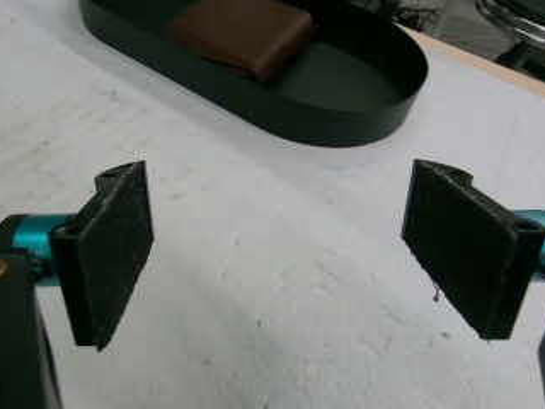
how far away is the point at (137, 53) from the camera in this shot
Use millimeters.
Roughly 264 mm from the viewpoint.

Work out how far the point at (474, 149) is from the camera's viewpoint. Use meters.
The depth is 0.267 m.

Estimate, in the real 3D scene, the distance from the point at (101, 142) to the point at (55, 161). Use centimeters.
Roughly 2.8 cm.

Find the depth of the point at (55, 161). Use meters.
The camera is 0.199 m from the point at (55, 161).

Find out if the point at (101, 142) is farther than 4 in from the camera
yes

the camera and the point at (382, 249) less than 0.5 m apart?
yes

